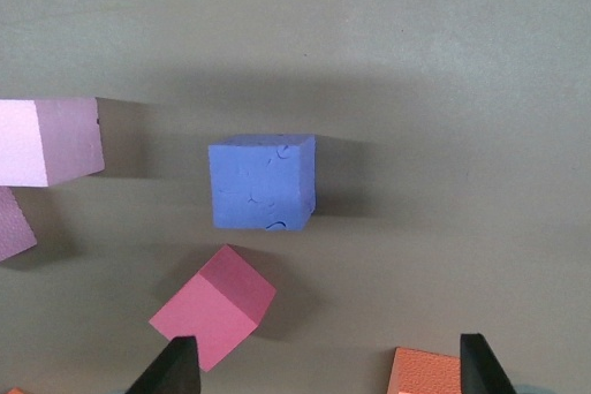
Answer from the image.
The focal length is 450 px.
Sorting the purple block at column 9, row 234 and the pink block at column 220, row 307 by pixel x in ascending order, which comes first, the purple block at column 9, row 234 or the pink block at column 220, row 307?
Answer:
The purple block
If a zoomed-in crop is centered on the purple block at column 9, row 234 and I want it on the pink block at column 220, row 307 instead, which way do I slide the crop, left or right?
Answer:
Right
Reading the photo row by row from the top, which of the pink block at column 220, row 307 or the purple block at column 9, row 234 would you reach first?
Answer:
The purple block
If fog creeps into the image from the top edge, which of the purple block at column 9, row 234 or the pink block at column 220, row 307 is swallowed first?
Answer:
The purple block
